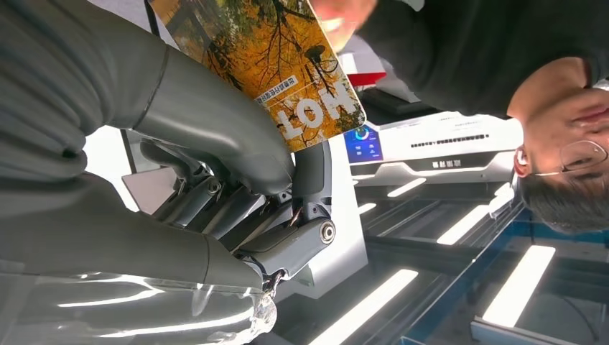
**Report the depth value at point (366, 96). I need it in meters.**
~1.061 meters

